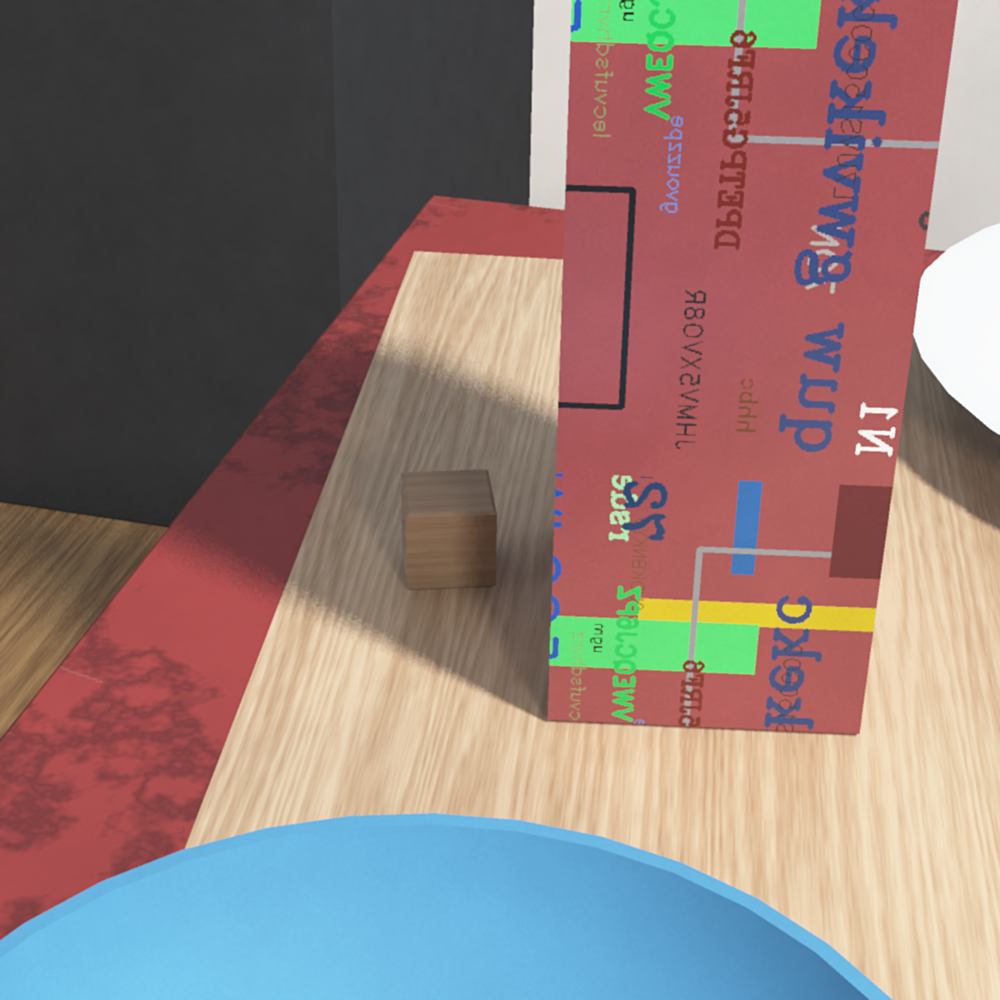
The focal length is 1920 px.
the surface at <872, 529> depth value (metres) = 0.384
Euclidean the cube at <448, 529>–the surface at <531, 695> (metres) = 0.049
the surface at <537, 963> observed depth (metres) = 0.322
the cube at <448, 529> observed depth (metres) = 0.449
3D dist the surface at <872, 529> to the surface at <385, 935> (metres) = 0.130
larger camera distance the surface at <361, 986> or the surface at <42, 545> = surface at <42, 545>
